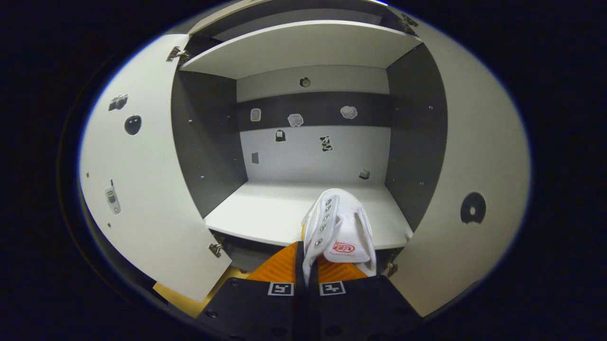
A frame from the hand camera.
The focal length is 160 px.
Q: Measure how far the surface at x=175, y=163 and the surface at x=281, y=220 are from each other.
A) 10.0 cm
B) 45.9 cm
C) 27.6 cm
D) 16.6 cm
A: C)
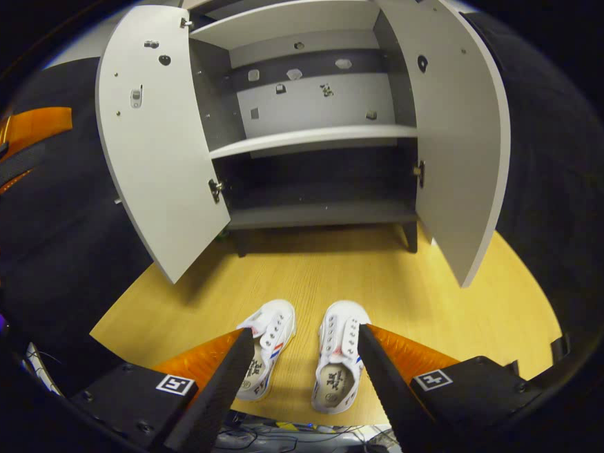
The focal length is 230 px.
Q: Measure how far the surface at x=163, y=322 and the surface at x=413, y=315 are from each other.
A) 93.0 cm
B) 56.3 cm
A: B)
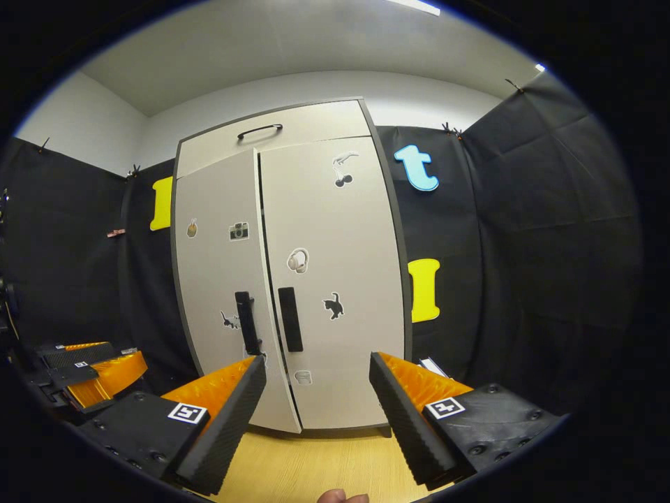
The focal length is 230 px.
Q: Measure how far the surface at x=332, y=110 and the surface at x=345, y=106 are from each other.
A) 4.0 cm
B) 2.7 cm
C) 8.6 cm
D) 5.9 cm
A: A)
